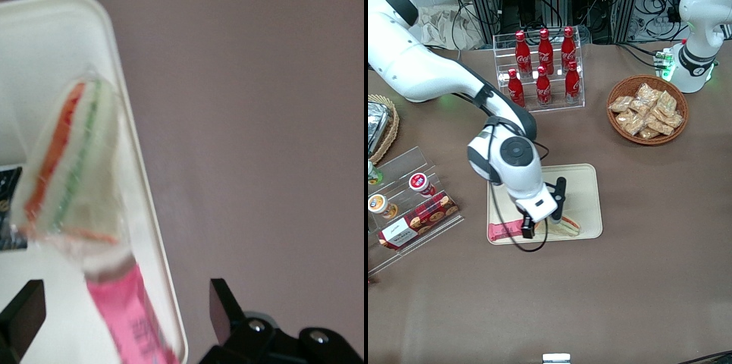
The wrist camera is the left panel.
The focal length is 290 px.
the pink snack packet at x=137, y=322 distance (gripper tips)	126 mm
